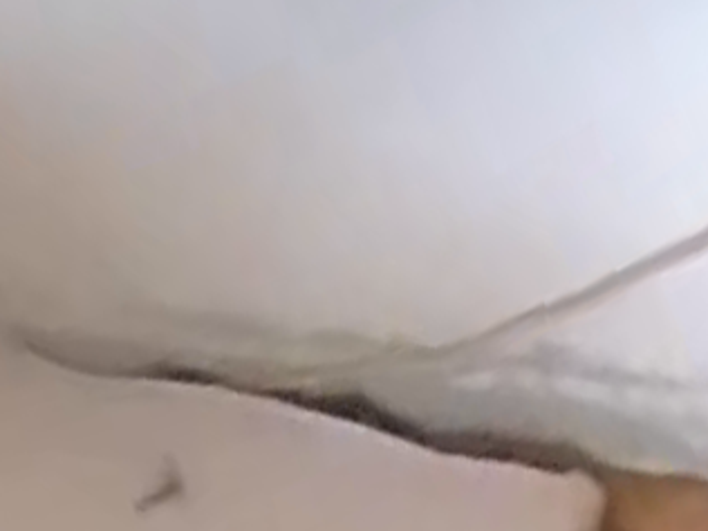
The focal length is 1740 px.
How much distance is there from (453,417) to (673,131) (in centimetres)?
15.2

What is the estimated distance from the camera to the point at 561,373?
2.353 feet

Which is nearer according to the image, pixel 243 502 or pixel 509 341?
pixel 243 502

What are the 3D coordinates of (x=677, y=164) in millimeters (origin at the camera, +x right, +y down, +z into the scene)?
(138, -43, 734)

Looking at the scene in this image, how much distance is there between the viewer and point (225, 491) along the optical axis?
0.649 metres

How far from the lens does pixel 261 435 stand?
26.39 inches

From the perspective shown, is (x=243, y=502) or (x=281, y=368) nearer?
(x=243, y=502)

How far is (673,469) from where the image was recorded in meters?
0.735

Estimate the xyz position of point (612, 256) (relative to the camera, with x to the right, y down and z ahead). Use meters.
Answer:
(0.114, -0.004, 0.767)

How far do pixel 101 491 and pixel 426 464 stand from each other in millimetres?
117

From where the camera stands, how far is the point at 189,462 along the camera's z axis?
657 millimetres

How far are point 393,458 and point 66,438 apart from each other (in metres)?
0.120

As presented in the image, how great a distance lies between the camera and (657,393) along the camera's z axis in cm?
72.0

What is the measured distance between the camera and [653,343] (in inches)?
27.86

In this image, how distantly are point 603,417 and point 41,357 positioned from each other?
0.750ft

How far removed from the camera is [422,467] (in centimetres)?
65.3

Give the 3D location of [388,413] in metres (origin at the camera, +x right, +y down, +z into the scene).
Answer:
(0.015, 0.061, 0.728)

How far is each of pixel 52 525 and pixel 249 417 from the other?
9.2 centimetres

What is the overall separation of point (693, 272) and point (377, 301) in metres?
0.197

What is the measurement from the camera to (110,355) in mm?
718
